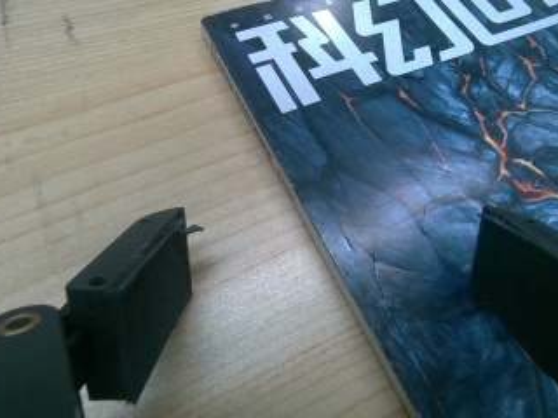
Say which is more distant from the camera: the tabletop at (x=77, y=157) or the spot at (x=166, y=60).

the spot at (x=166, y=60)

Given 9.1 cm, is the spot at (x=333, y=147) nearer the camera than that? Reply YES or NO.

NO

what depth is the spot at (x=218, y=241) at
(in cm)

11.1 cm

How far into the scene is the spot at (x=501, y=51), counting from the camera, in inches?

5.6 in

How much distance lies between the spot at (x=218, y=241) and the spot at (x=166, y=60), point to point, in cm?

7.6 cm

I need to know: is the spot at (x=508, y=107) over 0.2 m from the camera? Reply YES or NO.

NO

